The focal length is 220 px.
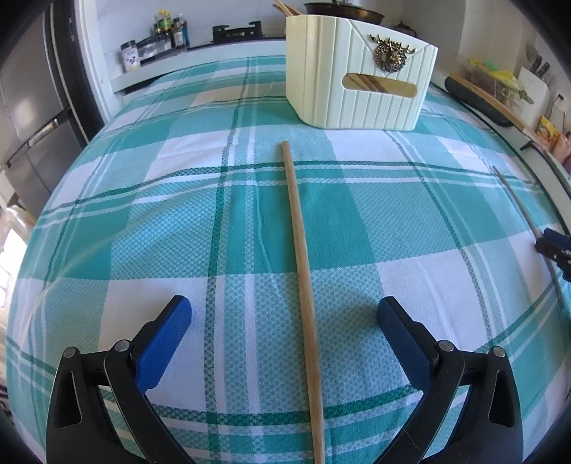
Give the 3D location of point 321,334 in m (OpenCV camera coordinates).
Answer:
(0.019, 0.049, 0.102)

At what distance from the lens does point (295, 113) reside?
9.29 inches

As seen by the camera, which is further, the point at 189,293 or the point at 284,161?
the point at 284,161

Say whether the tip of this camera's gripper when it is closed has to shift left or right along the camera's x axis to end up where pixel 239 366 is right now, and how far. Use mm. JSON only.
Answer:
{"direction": "left", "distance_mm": 21}

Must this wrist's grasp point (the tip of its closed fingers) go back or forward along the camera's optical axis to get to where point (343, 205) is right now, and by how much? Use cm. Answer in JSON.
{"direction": "forward", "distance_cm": 2.0}

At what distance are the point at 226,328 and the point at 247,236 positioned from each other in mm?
57

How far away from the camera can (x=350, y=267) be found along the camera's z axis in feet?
0.407

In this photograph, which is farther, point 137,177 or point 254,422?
point 137,177

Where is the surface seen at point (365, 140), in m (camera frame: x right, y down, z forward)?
(0.086, -0.101, 0.204)

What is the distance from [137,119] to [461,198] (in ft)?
1.493

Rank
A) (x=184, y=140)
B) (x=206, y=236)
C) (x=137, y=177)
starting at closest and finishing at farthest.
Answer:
(x=206, y=236)
(x=137, y=177)
(x=184, y=140)

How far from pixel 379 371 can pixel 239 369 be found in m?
0.070

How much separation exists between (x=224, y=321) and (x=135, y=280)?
0.067m

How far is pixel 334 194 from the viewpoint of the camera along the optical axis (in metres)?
0.157

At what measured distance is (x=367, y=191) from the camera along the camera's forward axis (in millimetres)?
160

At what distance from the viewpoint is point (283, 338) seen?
0.101 meters

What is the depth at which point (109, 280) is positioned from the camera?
11.4cm

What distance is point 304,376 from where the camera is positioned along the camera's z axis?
0.090 m

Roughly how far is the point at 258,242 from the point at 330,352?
7.5 centimetres

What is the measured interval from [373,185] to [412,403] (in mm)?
156

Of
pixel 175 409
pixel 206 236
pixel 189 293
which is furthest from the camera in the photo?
pixel 206 236

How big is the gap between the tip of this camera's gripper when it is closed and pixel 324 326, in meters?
0.035

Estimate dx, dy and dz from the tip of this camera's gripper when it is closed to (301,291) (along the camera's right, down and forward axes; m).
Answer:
(0.010, -0.006, -0.016)

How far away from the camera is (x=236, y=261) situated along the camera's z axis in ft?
0.411

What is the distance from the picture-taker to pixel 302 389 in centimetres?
8.6

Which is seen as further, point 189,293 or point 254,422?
point 189,293

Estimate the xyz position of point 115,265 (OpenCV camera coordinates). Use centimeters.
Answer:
(-11.7, 2.0, 12.0)
